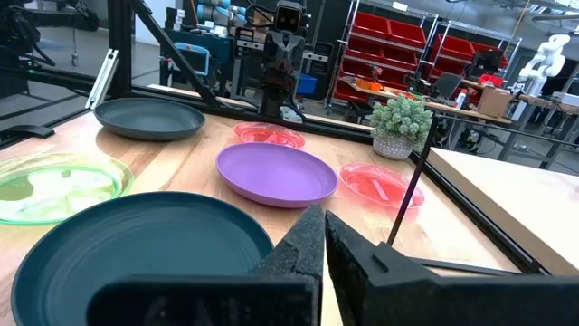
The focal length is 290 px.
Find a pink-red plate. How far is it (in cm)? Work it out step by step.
Position in the image: (251, 131)
Edges: (233, 129), (302, 138)
Apparent span = √((302 - 233)² + (138 - 129)²) = 70 px
Physical span ≈ 15.3 cm
Depth = focal length · physical span / apparent span = 290 · 15.3 / 70 = 63.4 cm
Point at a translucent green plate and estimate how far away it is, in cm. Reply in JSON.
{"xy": [52, 184], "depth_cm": 35.2}
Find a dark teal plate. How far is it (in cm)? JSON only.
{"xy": [154, 234], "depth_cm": 29.6}
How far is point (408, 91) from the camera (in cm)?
344.3
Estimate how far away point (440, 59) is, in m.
4.074
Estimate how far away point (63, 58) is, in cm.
379.3
